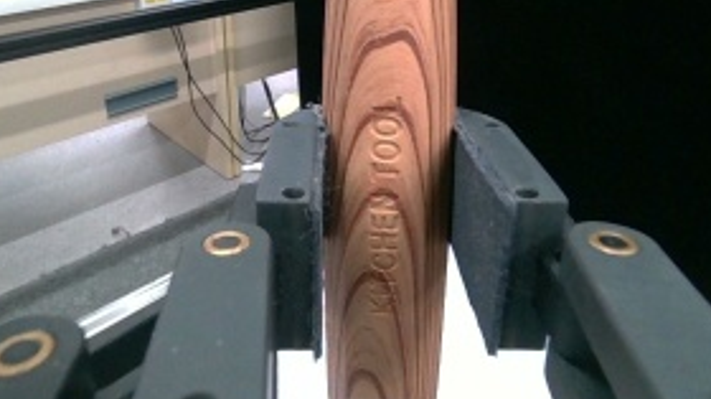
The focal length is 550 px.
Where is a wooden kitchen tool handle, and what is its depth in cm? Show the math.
Location: (389, 163)
Opposite edges: (328, 124), (453, 124)
Apparent size = 453 - 328 = 125 px
Real size ≈ 2.2 cm
Depth = focal length × real size / apparent size = 550 × 2.2 / 125 = 9.7 cm
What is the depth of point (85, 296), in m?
1.377
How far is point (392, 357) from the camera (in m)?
0.102
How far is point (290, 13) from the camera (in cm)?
173.0
